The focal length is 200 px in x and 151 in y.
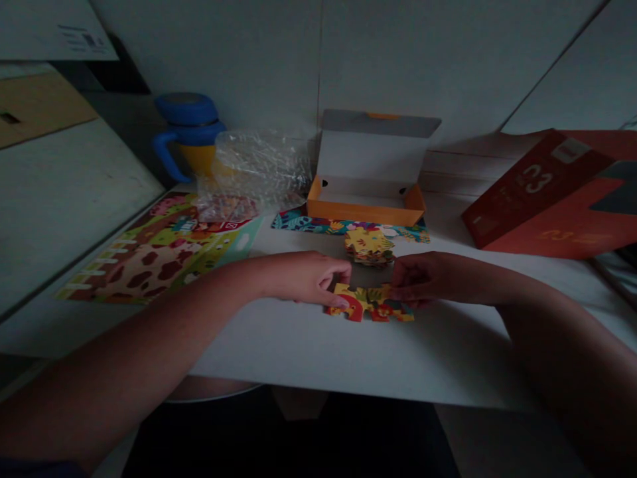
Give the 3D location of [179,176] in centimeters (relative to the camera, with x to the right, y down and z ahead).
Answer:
(-27.7, -16.4, 41.7)

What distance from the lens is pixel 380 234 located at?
0.33 m

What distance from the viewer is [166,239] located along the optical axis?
37.5 cm

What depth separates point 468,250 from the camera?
36.4 centimetres

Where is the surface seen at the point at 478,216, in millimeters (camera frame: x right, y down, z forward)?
(314, -57, 388)

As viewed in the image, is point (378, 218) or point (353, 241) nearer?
point (353, 241)

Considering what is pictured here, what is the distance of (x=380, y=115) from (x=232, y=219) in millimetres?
387

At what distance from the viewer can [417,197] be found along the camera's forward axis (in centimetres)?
44.6

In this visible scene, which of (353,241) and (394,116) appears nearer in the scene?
(353,241)

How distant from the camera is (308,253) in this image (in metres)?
0.26

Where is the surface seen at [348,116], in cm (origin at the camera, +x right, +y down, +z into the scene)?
(5.8, -31.1, 38.7)

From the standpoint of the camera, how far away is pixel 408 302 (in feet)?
0.88

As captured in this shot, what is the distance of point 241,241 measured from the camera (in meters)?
0.38

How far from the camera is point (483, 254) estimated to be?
1.167 ft

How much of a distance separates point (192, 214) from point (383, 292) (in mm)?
404

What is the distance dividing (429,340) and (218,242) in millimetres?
375

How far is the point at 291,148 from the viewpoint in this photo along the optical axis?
15.83 inches

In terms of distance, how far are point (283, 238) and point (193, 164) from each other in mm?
268

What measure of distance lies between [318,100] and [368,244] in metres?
0.36

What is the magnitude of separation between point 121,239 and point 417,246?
21.00 inches
